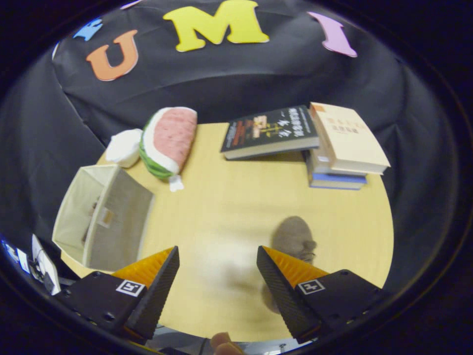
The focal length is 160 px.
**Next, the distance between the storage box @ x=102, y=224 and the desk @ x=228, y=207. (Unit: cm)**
Roughly 28.2 cm.

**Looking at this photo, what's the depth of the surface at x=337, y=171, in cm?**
Roughly 30.2 cm.

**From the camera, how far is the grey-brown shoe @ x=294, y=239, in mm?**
Roughly 252 mm.

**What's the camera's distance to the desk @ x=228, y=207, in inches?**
Roughly 14.3 in.

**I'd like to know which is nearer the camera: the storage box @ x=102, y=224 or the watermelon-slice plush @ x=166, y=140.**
The storage box.

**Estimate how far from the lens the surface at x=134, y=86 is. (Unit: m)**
Roughly 0.507 m.

